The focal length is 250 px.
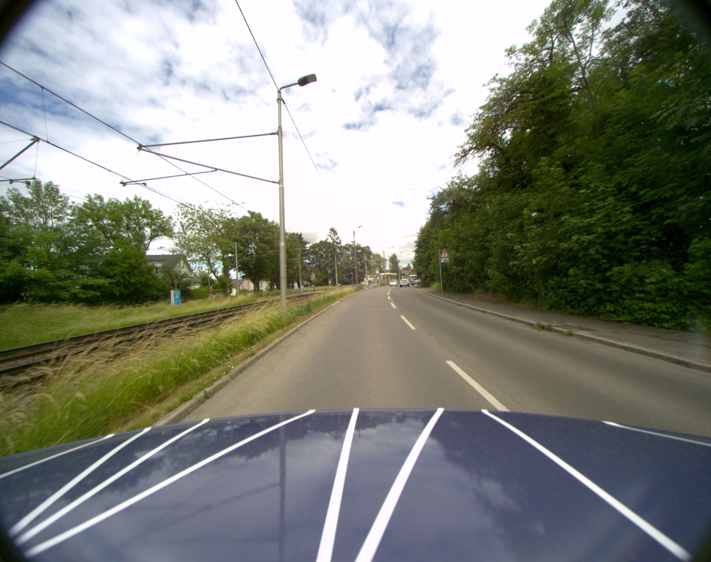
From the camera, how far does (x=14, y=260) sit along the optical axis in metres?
25.1

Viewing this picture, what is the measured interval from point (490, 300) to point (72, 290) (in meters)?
37.6

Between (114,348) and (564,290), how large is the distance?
1534 cm

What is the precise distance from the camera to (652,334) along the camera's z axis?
232 inches

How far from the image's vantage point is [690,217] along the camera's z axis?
5423 millimetres

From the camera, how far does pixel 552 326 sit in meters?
7.39

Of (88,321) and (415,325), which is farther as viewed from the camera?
(88,321)

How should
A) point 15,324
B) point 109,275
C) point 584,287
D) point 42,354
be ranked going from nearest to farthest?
point 584,287 < point 42,354 < point 15,324 < point 109,275

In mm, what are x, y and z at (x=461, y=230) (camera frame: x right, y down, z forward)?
(7198, -3635, 17199)

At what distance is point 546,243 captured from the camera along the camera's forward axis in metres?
10.2

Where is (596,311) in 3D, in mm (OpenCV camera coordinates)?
(7131, 812, 7431)

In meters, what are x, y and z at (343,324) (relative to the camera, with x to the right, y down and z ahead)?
(-0.51, 1.57, 9.75)

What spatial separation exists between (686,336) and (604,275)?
2.15 m

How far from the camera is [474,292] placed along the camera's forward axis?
1599cm

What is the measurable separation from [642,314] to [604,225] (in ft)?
7.98

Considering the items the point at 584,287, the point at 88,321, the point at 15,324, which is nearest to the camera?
the point at 584,287

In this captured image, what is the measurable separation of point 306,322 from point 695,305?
10386mm

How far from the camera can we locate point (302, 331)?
841 centimetres

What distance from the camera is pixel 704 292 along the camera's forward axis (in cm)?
534

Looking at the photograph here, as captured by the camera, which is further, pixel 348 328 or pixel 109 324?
pixel 109 324

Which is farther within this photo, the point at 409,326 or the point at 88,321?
the point at 88,321

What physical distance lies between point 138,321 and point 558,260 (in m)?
21.7

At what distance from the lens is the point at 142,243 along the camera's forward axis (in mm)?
43992
